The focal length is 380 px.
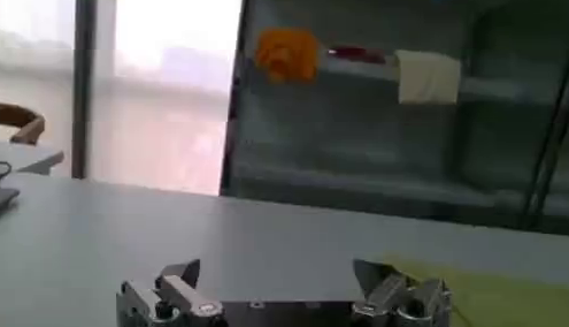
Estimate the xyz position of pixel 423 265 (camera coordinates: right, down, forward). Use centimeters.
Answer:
(17.9, 13.2, 50.0)

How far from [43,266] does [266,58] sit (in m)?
0.900

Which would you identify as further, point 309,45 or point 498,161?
point 498,161

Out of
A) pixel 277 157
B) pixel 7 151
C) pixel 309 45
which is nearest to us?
pixel 7 151

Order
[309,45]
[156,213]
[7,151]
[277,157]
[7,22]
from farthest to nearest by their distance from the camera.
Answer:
1. [7,22]
2. [277,157]
3. [309,45]
4. [7,151]
5. [156,213]

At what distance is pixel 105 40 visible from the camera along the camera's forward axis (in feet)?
5.311

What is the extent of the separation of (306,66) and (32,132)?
0.988 metres

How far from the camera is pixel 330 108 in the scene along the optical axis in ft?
5.094

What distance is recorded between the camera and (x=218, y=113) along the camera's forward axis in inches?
66.64

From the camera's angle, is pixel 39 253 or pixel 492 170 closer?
pixel 39 253

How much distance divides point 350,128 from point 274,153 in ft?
1.202

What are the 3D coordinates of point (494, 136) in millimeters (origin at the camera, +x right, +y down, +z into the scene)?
(833, -106, 1574)

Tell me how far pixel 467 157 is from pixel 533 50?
491mm

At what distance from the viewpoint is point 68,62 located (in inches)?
64.09

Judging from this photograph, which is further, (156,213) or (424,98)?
(424,98)

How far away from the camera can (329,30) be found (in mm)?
1521

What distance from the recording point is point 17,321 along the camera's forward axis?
26.6 centimetres

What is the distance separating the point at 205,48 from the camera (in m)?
1.636

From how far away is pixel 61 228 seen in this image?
0.427 meters

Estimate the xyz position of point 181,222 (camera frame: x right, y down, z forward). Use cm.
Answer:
(-14.2, 8.1, 50.8)

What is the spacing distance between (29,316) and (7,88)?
1.769 meters

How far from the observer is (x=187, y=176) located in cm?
173.8

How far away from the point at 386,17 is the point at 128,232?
1399 mm
